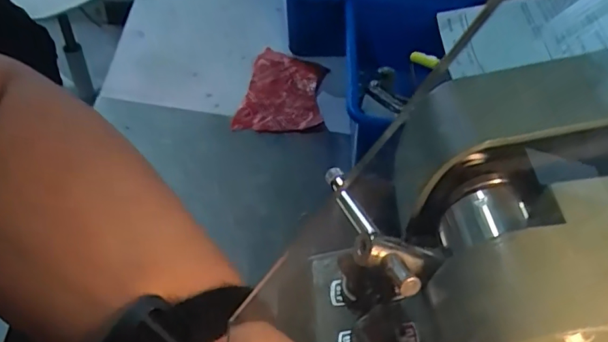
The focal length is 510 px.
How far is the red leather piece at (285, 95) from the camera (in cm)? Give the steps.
Opposite edges: (230, 122), (323, 121)
Physical span ≈ 7.4 cm
Apparent span = √((323 − 230)² + (122 − 121)²) = 93 px
Distance = focal length × physical span ÷ apparent span = 510 × 7.4 ÷ 93 = 40.6 cm
